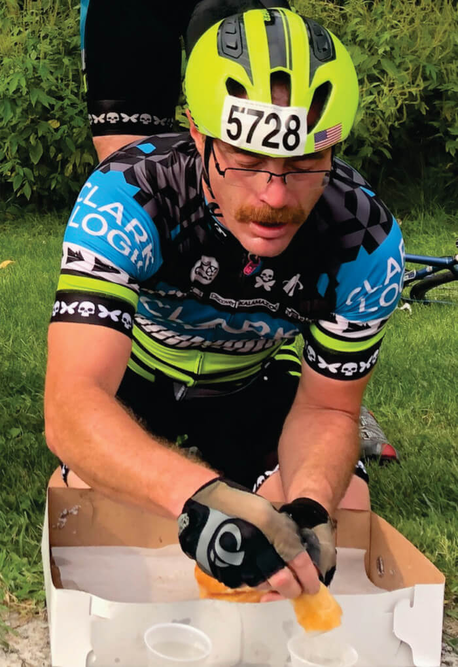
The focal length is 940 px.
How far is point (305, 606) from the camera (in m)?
2.139
